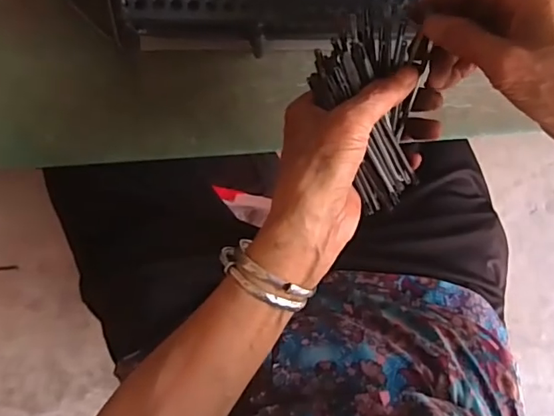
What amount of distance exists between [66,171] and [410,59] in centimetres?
35.1

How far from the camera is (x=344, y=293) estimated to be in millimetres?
487

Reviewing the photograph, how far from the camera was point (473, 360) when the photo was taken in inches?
17.09

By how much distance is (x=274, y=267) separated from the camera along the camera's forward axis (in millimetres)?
301

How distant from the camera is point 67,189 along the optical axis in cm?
52.8

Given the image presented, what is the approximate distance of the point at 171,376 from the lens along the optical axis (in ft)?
1.037

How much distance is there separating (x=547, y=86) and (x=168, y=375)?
0.882 ft

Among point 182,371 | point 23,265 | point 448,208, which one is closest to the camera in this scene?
point 182,371

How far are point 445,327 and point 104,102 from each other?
1.143 feet

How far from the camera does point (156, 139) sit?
1.486ft

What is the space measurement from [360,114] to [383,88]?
28 mm

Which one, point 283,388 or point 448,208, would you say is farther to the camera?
point 448,208

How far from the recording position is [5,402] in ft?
3.641

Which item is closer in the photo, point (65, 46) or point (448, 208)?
point (65, 46)

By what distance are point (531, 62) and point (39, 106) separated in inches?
15.10

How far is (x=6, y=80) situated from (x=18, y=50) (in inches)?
1.02

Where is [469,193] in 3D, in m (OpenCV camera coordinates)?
(0.215, -0.017, 0.546)

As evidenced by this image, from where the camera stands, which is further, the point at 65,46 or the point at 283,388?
the point at 65,46

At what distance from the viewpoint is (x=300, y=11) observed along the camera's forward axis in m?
0.367

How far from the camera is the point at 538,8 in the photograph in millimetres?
263

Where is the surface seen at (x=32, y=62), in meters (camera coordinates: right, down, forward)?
(-0.196, -0.122, 0.448)

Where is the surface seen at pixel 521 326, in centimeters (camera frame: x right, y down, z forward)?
(55.1, 26.3, 111.8)

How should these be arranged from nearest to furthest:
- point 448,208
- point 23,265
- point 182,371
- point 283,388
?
point 182,371, point 283,388, point 448,208, point 23,265
